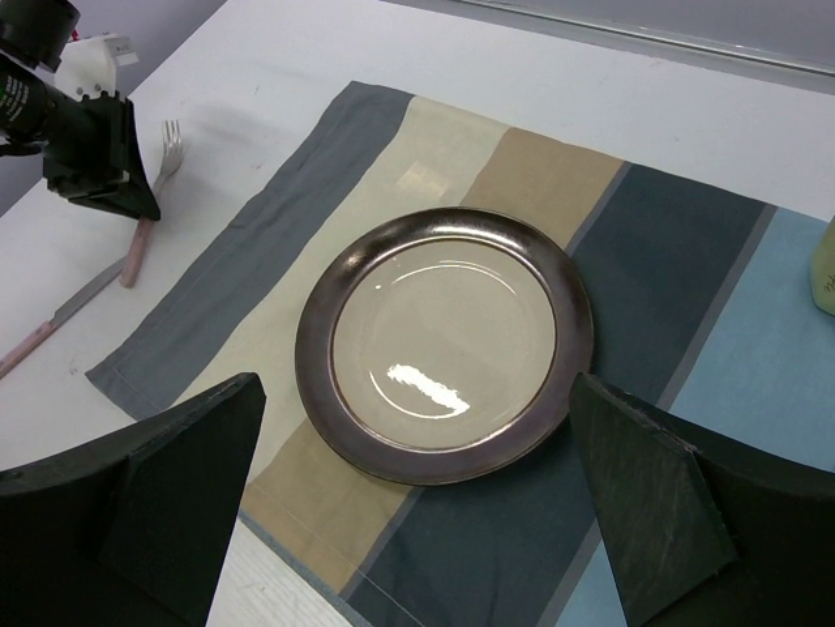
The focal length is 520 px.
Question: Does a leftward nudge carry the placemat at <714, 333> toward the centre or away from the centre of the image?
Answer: Toward the centre.

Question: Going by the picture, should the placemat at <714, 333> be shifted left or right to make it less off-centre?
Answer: Left.

